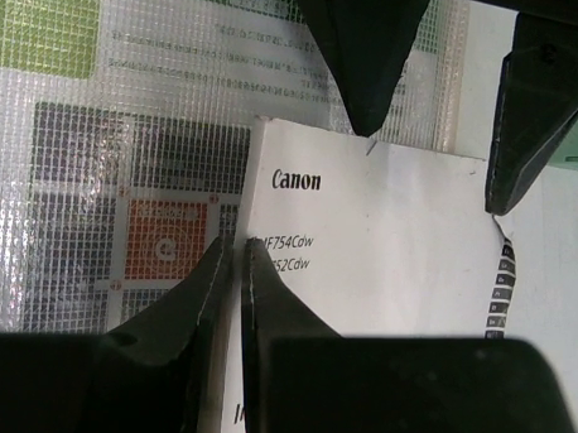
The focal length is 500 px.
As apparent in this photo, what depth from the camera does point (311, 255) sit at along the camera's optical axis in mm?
174

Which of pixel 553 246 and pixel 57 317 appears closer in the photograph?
pixel 57 317

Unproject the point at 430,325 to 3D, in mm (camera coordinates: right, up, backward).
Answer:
(70, -54, -252)

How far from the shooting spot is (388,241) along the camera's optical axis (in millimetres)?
209

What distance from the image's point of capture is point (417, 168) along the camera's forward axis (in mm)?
217

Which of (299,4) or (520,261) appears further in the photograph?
(520,261)

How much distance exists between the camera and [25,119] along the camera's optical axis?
17.7 centimetres

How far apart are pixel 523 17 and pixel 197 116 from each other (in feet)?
0.424

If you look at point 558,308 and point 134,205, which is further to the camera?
point 558,308

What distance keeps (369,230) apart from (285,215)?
0.164 ft

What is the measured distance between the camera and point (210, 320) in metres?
0.087

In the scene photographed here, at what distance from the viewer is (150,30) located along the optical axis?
0.636 feet

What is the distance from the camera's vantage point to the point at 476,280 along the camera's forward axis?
0.276 meters

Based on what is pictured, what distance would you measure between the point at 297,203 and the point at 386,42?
7.9 centimetres

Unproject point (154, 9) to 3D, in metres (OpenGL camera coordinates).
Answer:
(-0.055, 0.084, -0.194)

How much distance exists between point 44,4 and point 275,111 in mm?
102

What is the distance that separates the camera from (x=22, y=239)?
0.180 meters

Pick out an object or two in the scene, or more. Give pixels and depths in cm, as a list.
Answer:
- white Canon instruction booklet [360,253]: 19.6 cm
